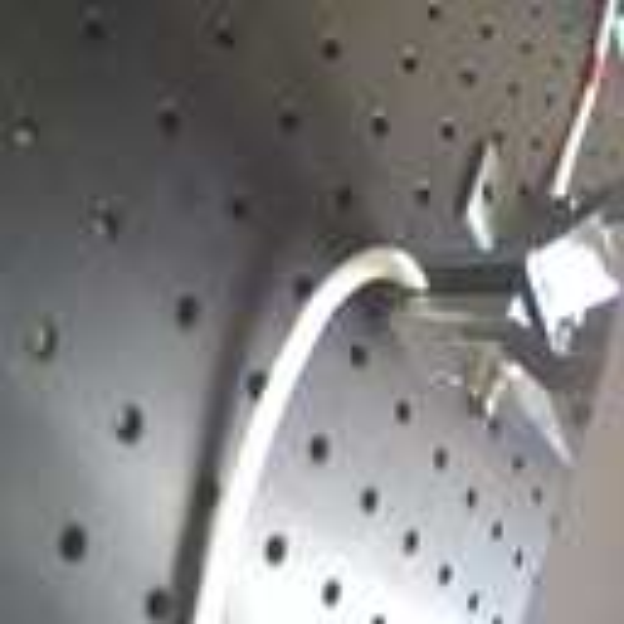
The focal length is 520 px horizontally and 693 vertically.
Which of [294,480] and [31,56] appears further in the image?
[294,480]

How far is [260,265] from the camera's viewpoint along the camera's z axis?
5.21 inches

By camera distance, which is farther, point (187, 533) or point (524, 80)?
point (524, 80)

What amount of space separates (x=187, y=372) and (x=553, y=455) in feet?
0.607

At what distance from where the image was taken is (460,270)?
13.7cm

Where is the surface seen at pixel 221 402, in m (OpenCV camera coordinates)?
(-0.021, 0.016, 0.125)

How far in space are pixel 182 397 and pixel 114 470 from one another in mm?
21

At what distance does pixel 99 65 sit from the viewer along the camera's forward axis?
10.7 cm

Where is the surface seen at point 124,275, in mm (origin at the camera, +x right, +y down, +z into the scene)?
(-41, -7, 111)

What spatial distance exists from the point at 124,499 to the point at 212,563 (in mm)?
23

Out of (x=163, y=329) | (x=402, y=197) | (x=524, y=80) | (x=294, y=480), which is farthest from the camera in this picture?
(x=524, y=80)

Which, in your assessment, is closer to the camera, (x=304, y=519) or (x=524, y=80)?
(x=304, y=519)

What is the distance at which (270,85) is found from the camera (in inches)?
5.29

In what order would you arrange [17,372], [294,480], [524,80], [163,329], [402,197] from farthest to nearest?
[524,80]
[402,197]
[294,480]
[163,329]
[17,372]

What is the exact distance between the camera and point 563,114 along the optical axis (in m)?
0.237

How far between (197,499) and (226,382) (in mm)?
23

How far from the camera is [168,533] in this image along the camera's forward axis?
0.381 ft

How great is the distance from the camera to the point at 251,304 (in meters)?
0.131

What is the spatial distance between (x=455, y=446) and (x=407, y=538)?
31mm

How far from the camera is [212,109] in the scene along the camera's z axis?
124 millimetres

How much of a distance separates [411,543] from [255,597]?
64 mm

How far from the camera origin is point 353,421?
5.93 inches

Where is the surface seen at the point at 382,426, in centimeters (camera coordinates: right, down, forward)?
(2.3, 2.6, 15.8)
